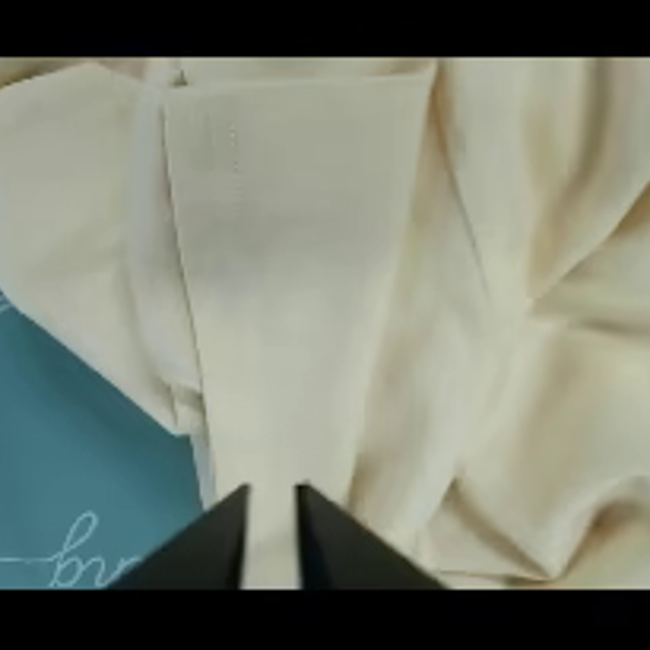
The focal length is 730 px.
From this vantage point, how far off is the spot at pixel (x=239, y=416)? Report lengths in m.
I'd estimate 0.275 m.
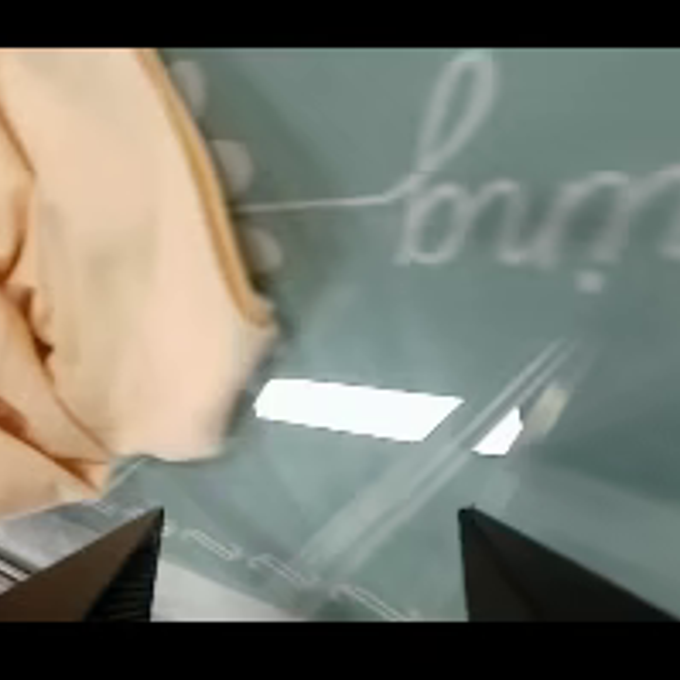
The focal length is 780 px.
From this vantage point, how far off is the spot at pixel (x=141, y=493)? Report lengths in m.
I'd estimate 0.306 m.
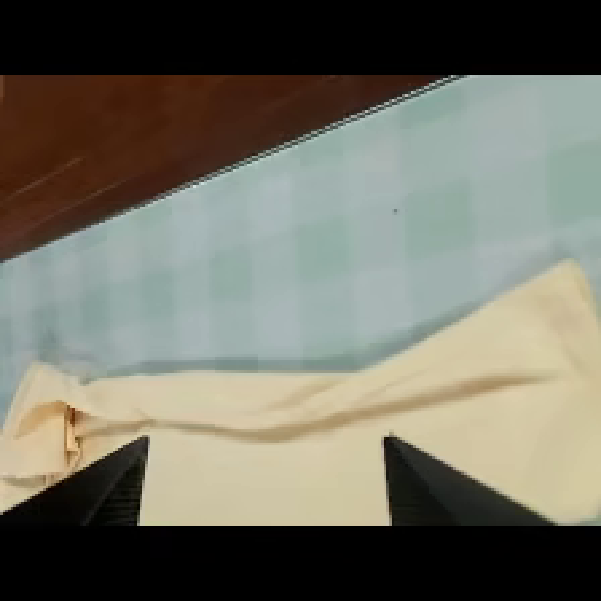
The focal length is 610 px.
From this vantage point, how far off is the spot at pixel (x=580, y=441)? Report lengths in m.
I'd estimate 0.307 m.
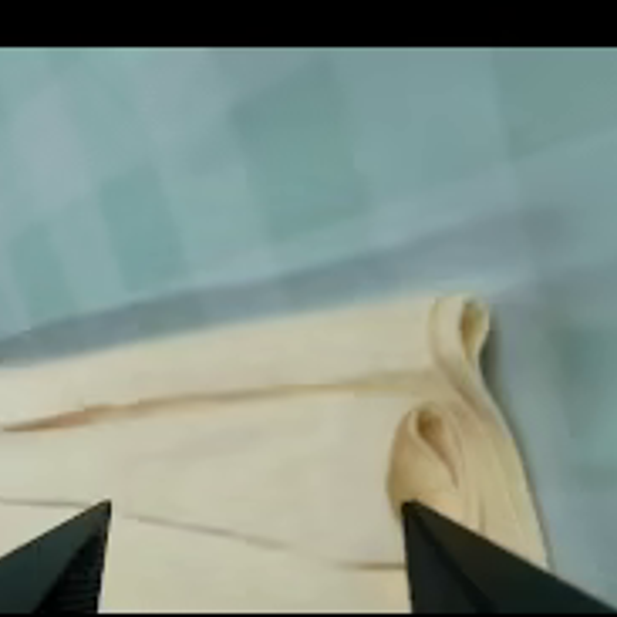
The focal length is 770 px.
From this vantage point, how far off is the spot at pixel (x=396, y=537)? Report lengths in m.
I'd estimate 0.219 m.
